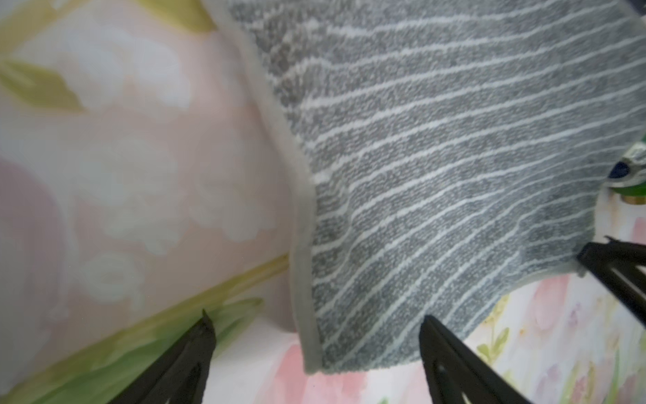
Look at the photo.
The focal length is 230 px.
Give an estimate of the distance between pixel (219, 357) and pixel (440, 49). Give it in centimeters.
16.5
distance camera pixel (591, 306)
Give it in centimeters.
24.3
Depth to pixel (440, 49), please. Give it in centimeters.
10.9
What's the depth of pixel (219, 357) in this frame in centimeters?
10.1
From the camera, how far is pixel (338, 375) in centimeters?
12.7
Please give distance of pixel (104, 252) from pixel (338, 375). Give it in centimeters.
12.1
